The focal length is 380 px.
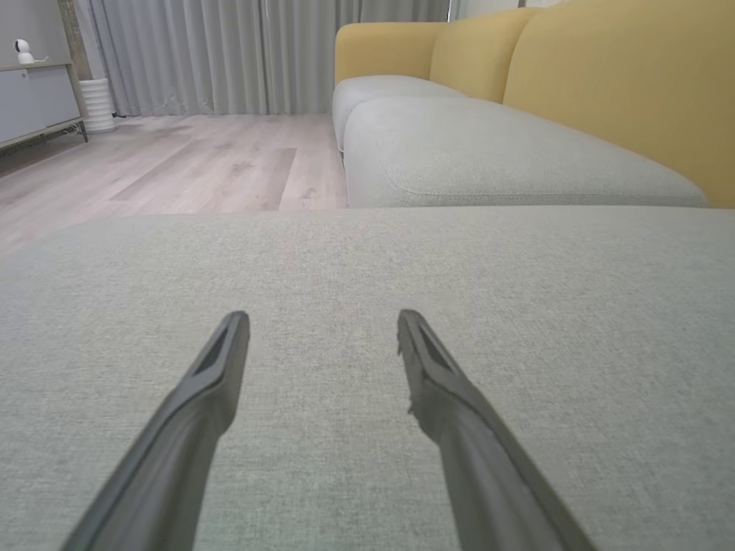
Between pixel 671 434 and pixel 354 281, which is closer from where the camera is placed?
pixel 671 434

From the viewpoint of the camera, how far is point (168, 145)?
2275 millimetres

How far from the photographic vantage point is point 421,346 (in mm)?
93

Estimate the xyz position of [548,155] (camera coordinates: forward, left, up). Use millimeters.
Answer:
(705, -318, 211)

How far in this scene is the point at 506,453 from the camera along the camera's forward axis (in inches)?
2.62

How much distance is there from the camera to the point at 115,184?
1.624 meters

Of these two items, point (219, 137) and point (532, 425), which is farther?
point (219, 137)

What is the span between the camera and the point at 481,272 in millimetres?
288

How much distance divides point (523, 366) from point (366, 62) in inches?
106.95

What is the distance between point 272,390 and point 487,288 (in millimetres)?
164

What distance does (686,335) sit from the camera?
23.7 cm

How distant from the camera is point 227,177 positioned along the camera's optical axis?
68.06 inches

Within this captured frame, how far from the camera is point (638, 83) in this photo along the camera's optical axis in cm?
88.8

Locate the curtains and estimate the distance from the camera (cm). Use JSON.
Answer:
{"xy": [214, 53], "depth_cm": 312.7}

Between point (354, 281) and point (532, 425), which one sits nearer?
point (532, 425)

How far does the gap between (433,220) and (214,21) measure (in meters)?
3.584

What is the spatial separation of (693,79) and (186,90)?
3580 millimetres

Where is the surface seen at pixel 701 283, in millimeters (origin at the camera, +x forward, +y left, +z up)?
(287, -239, -6)
